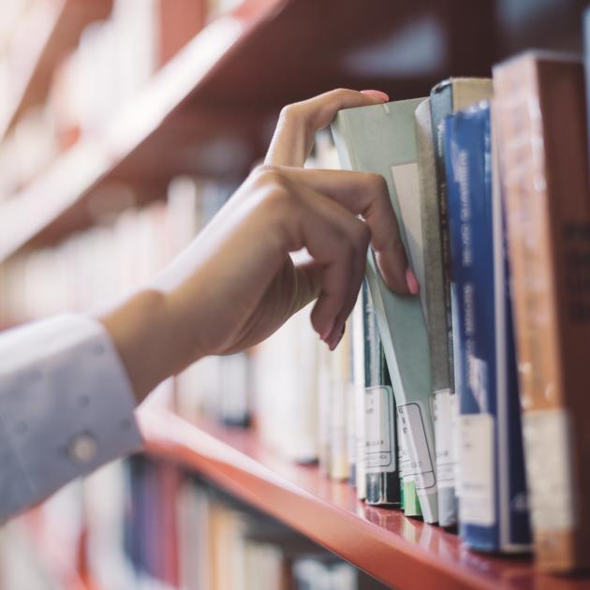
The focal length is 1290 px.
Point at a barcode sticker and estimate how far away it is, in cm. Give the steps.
Position in the image: (549, 469)
Edges: (544, 410), (554, 530)
Apparent span = √((554 − 544)² + (530 − 410)²) = 120 px
Actual span ≈ 5.7 cm
Distance from the camera = focal length × actual span / apparent span = 1290 × 5.7 / 120 = 61.3 cm
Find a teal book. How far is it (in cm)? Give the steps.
Position in the image: (399, 312)
Edges: (376, 106), (429, 522)
Apparent span = √((429 − 376)² + (522 − 106)²) = 419 px
Actual span ≈ 24.0 cm
Distance from the camera = focal length × actual span / apparent span = 1290 × 24.0 / 419 = 73.9 cm
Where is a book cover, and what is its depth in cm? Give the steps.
Position in the image: (481, 346)
Edges: (466, 110), (496, 549)
Apparent span = √((496 − 466)² + (549 − 110)²) = 440 px
Actual span ≈ 22.1 cm
Distance from the camera = focal length × actual span / apparent span = 1290 × 22.1 / 440 = 64.8 cm
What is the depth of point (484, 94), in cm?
68.4
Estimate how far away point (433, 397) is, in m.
0.722
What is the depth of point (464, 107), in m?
0.683
